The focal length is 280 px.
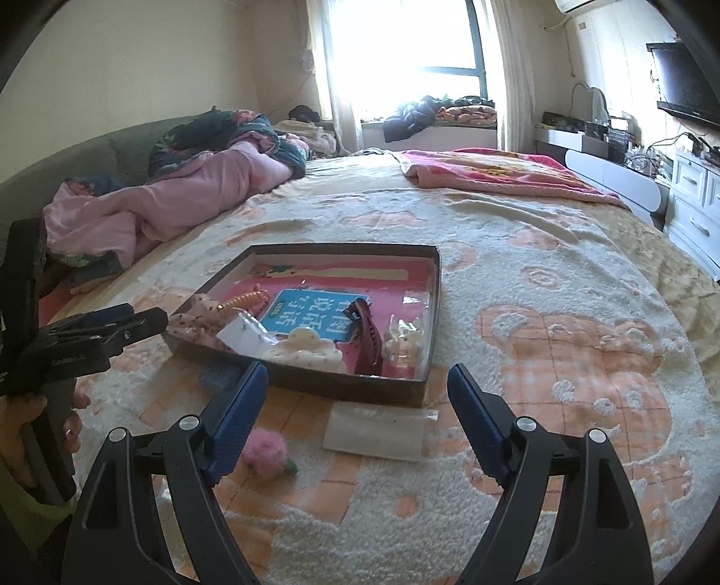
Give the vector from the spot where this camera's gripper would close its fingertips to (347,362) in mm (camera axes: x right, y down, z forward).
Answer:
(-10, 26, 126)

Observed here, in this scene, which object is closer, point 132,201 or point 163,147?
point 132,201

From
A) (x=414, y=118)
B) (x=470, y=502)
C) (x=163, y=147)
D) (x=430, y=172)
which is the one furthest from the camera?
(x=414, y=118)

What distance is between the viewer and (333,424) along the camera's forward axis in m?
0.188

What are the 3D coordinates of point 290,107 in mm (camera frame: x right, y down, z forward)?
(-694, -1954, 2329)

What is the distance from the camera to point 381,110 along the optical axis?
8.214ft

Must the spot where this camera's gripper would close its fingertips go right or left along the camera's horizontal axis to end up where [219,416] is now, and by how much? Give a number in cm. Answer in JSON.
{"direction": "left", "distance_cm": 4.6}

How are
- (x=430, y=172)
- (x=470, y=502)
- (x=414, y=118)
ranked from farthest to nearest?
(x=414, y=118)
(x=430, y=172)
(x=470, y=502)

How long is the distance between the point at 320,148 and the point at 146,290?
79.43 inches

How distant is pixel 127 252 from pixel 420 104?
9.127ft

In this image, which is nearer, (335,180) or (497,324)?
(497,324)

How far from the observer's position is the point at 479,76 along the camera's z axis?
7.371 feet

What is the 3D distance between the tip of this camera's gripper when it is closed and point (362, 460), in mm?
87

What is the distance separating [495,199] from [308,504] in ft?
2.209

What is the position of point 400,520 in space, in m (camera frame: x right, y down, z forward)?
(0.027, 0.137, 0.126)

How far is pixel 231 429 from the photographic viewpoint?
0.250ft

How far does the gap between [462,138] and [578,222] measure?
2360mm

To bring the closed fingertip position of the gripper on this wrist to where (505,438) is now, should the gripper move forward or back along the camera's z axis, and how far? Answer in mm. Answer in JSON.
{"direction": "back", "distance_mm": 63}

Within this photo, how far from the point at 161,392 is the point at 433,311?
30.7 centimetres

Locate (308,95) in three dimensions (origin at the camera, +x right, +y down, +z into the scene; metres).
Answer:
(-0.485, -2.031, 2.229)

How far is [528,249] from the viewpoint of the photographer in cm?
39.2

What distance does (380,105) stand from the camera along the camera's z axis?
2.493 meters

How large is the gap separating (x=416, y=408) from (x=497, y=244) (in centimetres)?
34.8

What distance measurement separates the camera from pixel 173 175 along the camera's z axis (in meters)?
0.698

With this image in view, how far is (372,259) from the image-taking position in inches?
15.43

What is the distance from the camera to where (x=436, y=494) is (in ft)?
0.452

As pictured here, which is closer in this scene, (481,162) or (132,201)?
(132,201)
